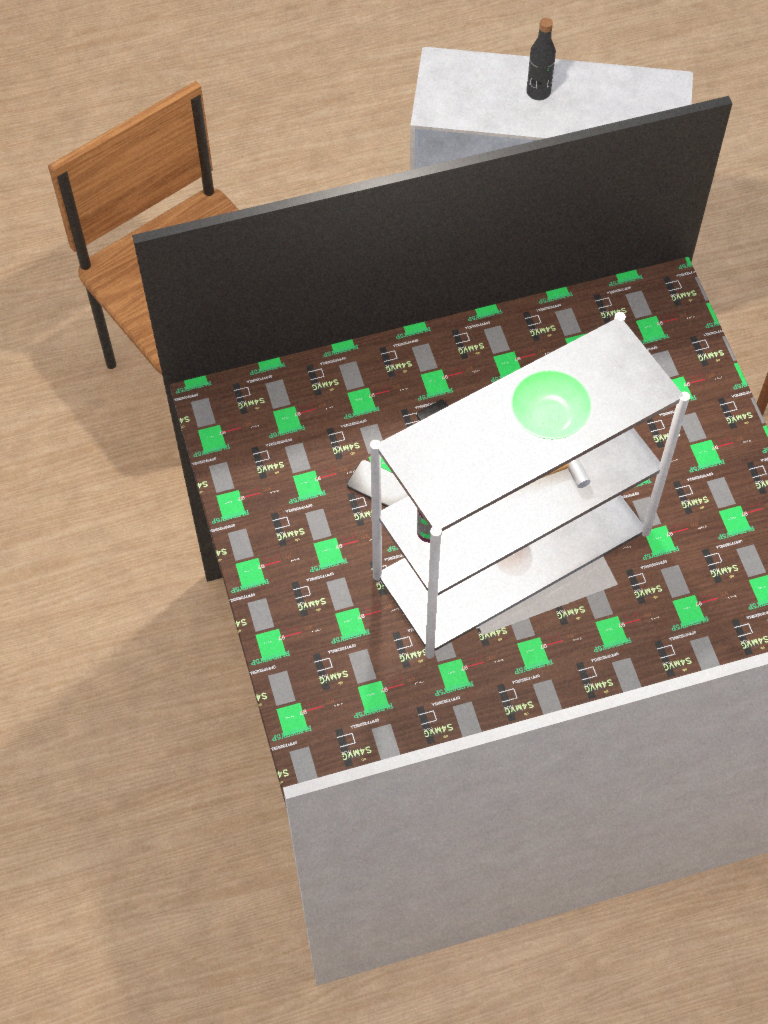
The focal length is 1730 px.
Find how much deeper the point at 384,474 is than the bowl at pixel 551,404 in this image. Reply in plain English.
About 0.52 metres.
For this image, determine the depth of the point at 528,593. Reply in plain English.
It's 3.37 metres away.
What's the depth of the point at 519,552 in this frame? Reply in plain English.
3.41 metres or so.
